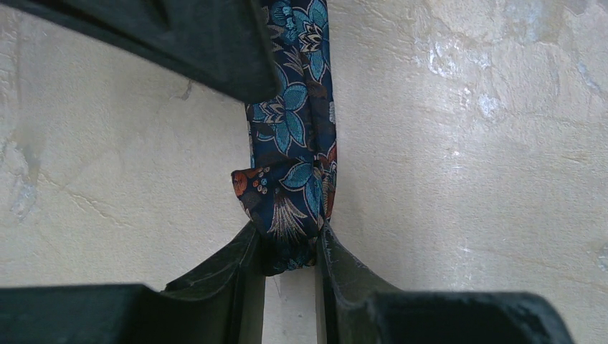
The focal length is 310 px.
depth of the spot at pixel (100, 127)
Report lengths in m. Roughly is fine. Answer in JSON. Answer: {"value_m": 0.17}
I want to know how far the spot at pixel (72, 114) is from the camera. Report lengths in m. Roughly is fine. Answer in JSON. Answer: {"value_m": 0.17}
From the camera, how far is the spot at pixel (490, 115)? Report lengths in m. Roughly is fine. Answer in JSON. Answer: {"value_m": 0.15}
